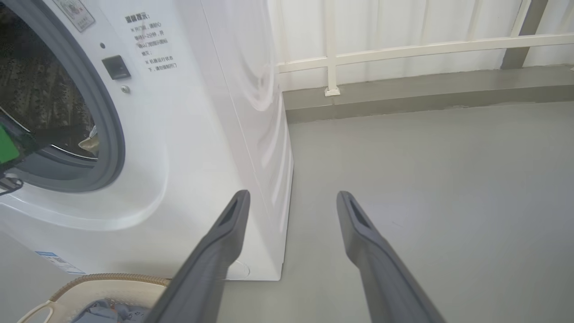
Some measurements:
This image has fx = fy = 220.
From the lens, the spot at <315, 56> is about 1031 millimetres away.
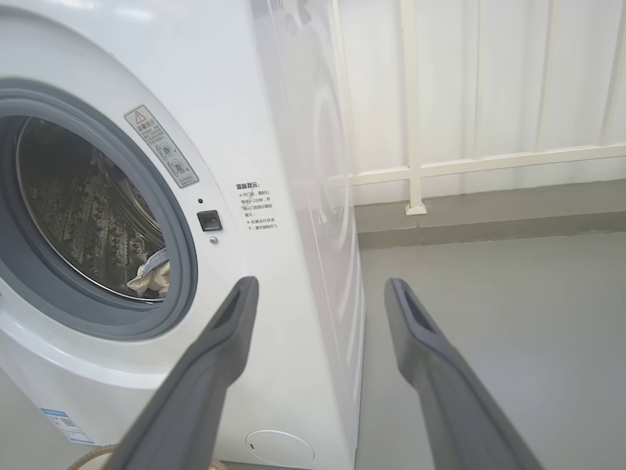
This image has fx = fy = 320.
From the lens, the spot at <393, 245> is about 1154 millimetres away.
